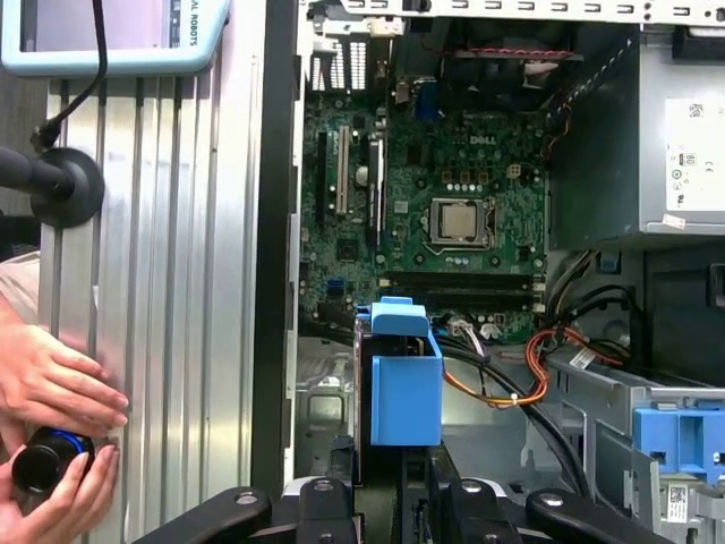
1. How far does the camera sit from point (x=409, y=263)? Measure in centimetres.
Maybe 44.2 cm.
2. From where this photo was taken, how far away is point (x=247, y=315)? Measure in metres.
0.458 m from the camera.
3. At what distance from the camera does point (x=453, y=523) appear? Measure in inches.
The camera is 3.9 in from point (x=453, y=523).
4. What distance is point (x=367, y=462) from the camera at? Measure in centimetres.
That's 13.2 cm.
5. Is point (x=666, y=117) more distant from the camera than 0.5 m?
Nope
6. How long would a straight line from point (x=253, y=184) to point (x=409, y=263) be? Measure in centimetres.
18.0 cm
